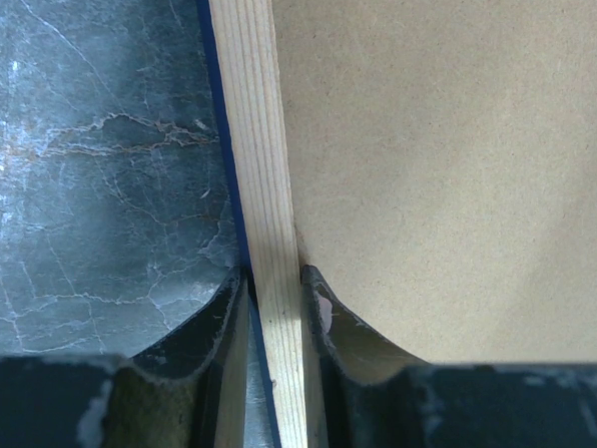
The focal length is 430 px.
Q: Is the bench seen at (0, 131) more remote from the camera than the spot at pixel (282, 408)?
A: no
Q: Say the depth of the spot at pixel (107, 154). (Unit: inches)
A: Close to 4.7 inches.
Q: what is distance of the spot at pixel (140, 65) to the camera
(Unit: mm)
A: It's roughly 112 millimetres from the lens.
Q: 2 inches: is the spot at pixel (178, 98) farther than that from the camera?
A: yes
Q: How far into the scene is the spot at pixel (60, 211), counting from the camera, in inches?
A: 4.7 inches or so.
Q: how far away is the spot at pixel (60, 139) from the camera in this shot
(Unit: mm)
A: Roughly 113 millimetres.
